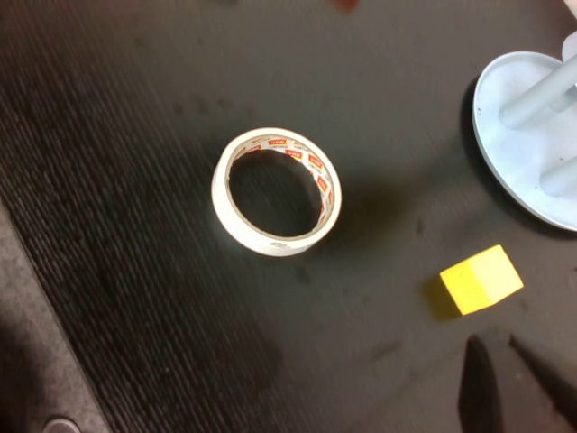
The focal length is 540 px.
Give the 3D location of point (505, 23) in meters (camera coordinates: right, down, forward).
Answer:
(0.217, -0.194, 0.533)

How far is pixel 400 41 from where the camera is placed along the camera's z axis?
0.47 meters

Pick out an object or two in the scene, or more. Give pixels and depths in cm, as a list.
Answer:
- yellow block (480, 279): 37.4 cm

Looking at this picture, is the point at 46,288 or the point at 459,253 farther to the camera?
the point at 459,253

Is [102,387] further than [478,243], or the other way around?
[478,243]

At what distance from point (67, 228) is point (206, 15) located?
0.19 m

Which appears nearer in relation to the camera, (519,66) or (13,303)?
(13,303)

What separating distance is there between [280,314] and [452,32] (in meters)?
0.32

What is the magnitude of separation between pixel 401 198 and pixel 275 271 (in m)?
0.12

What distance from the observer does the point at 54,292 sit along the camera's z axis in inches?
12.11

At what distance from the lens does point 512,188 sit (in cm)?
44.4

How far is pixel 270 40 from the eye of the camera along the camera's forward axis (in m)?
0.42

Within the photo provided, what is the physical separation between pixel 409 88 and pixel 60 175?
0.28 metres

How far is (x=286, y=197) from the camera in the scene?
38.0 centimetres

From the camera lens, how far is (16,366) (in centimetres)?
28.9

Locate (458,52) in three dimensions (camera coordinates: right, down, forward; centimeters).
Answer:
(15.9, -15.4, 49.5)

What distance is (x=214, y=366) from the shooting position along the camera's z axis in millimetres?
325

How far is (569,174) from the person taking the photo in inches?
17.68
